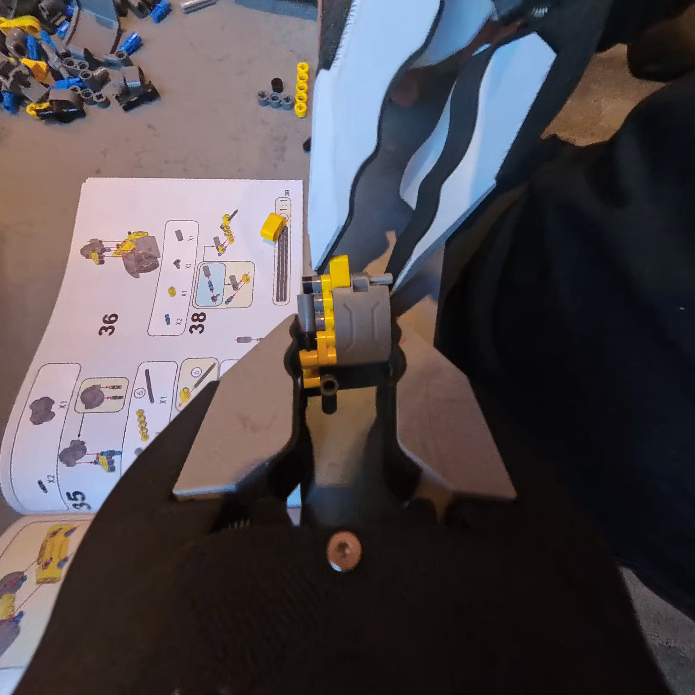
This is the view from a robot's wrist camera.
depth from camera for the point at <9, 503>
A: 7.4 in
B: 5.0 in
B: 5.0 in
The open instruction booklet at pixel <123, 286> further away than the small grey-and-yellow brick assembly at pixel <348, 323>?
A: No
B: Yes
B: Yes
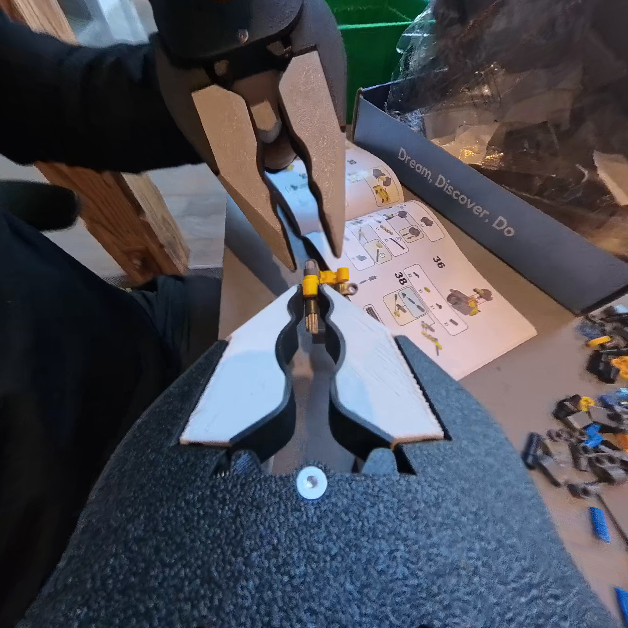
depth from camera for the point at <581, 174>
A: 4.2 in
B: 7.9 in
B: 7.9 in
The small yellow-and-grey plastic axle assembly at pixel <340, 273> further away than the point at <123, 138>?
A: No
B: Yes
A: No
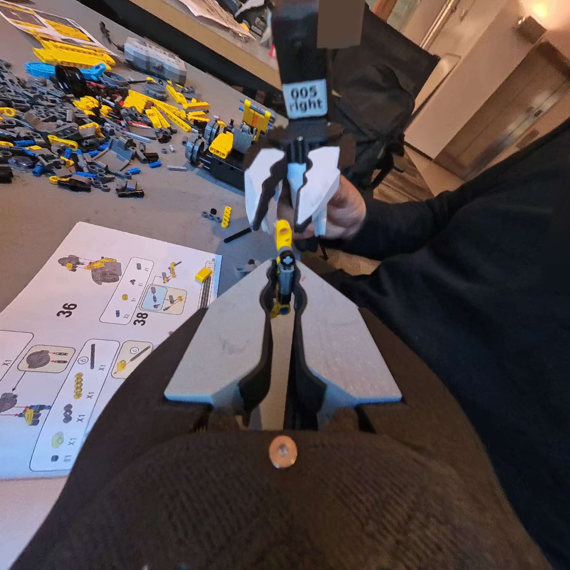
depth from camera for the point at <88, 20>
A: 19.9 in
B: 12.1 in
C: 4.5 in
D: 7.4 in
A: 19.9 in
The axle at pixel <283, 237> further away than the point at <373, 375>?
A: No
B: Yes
B: Yes
